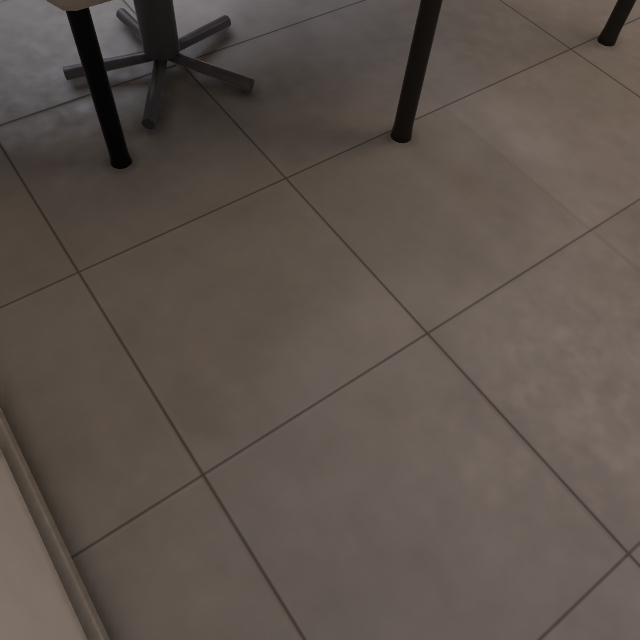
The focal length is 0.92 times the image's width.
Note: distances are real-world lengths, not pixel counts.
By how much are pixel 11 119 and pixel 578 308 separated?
4.922ft

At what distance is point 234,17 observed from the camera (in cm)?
186.5

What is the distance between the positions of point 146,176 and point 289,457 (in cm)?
80.8

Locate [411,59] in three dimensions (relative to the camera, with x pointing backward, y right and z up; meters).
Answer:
(-1.406, 0.218, 0.621)

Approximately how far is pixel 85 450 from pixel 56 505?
105mm

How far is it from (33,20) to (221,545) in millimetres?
1662

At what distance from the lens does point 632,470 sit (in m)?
1.14

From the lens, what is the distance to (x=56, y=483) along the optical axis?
3.468ft

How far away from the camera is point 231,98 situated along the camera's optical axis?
165.4cm

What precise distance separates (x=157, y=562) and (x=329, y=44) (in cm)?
153.5

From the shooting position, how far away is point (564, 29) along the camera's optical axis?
6.399 feet

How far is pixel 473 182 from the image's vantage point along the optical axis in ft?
5.04

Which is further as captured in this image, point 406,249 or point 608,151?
point 608,151

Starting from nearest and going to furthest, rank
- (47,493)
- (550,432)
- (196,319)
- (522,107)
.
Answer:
(47,493) < (550,432) < (196,319) < (522,107)

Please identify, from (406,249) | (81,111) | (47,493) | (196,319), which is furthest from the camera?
(81,111)

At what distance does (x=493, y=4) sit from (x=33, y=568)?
2.09m

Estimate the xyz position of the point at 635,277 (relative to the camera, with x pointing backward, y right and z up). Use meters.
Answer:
(-1.401, 0.749, 0.101)

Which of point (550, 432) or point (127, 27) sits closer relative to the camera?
point (550, 432)

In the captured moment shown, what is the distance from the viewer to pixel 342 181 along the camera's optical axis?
59.38 inches

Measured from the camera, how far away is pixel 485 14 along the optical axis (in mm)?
1968

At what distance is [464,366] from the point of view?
4.070ft

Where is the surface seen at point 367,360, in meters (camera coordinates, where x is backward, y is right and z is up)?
(-1.233, 0.099, -0.085)
